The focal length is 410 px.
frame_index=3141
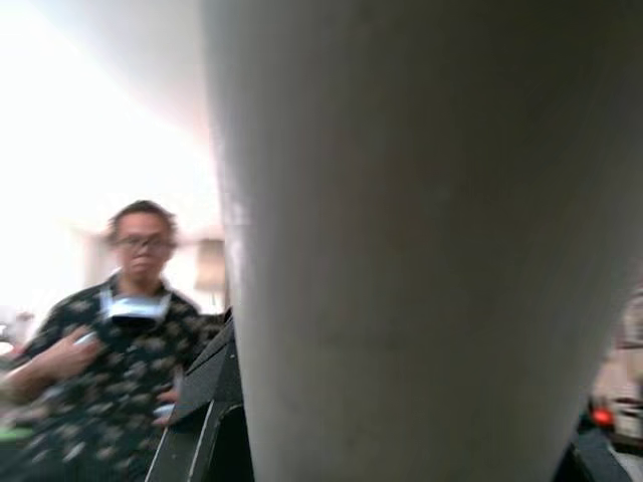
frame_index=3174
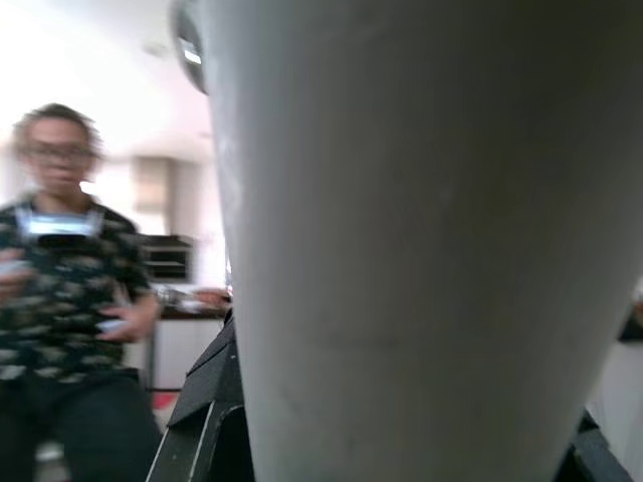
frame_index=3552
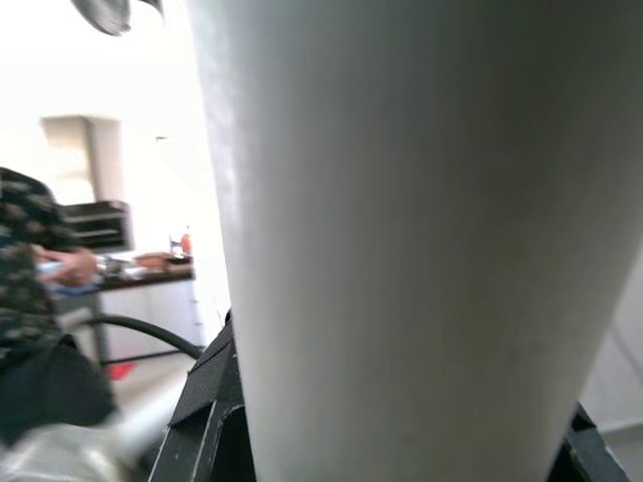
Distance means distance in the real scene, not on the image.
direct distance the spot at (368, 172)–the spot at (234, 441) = 47mm
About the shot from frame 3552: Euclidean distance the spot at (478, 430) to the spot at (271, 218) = 40mm
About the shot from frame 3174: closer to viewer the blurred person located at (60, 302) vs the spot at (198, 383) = The spot at (198, 383)
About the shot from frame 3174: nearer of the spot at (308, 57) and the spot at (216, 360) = The spot at (308, 57)
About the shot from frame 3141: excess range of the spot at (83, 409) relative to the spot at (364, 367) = 976mm
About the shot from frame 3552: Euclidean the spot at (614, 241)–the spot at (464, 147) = 23mm
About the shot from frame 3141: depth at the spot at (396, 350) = 52mm
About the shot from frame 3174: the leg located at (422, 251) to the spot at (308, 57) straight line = 26mm
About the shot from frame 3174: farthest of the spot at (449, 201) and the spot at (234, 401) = The spot at (234, 401)
